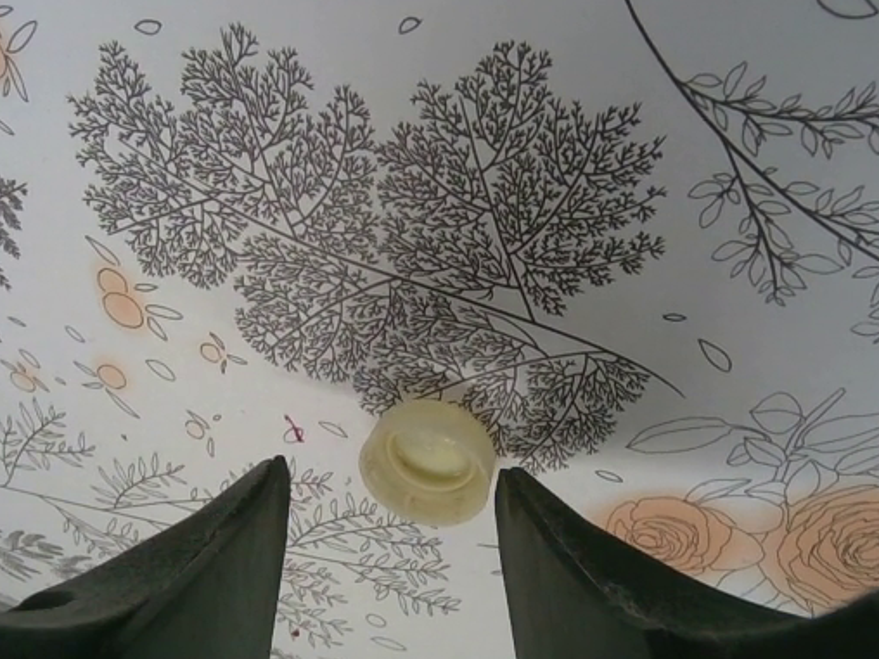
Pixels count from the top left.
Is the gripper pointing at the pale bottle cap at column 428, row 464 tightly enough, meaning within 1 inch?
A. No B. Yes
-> B.
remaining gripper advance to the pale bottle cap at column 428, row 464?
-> 0.3 inches
